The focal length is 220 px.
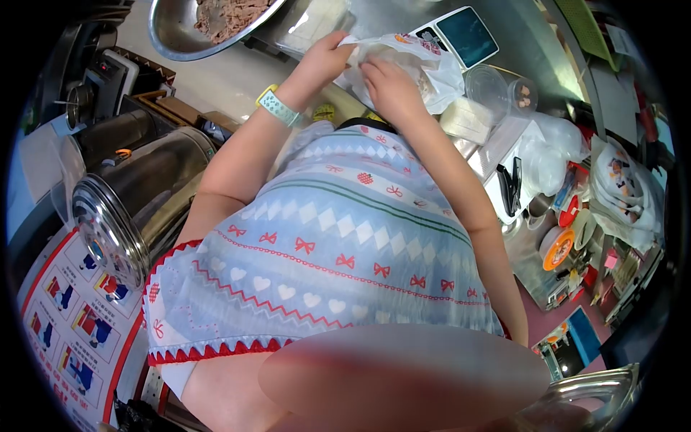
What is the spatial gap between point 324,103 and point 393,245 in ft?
3.802

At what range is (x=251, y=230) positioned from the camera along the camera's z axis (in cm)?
19.8

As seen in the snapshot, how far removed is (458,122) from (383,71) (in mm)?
264

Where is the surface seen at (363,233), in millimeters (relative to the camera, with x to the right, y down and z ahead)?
(19, 14, 207)

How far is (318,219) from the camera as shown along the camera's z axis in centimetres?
20.3

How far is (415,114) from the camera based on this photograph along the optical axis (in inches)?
12.21

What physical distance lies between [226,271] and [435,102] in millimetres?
411

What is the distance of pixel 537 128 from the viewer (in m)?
0.360

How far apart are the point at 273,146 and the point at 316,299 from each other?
22.2 cm

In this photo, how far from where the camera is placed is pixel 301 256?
182mm

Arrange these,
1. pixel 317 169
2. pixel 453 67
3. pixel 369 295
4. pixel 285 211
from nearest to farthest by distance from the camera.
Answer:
pixel 369 295 → pixel 285 211 → pixel 317 169 → pixel 453 67

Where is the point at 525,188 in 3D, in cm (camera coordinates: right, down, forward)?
(47.0, -7.8, 42.4)

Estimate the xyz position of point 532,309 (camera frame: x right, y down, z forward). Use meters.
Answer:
(1.332, 0.645, 1.033)

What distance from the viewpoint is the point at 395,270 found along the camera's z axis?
0.200 m

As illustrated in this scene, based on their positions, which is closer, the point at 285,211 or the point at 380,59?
the point at 285,211

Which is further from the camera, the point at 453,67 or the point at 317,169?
the point at 453,67

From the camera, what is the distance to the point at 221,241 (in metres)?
0.177

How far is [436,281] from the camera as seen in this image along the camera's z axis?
7.74 inches

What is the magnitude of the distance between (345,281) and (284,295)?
0.174ft

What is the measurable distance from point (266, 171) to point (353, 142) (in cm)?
15.9

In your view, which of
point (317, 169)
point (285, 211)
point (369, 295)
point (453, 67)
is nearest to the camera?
point (369, 295)

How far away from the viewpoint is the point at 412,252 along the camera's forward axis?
209 mm

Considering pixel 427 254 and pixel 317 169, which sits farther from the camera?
pixel 317 169
